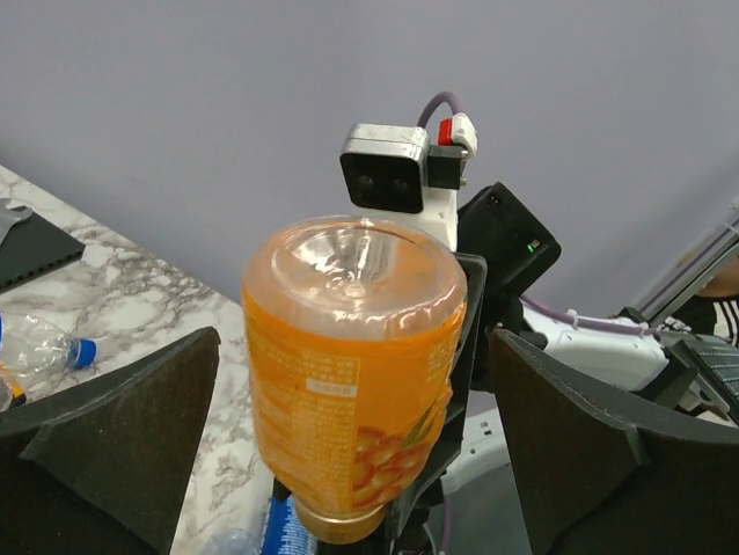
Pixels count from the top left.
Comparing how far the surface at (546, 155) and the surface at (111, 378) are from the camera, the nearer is the surface at (111, 378).
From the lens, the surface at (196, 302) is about 69.8 cm away.
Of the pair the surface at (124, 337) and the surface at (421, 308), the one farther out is the surface at (124, 337).
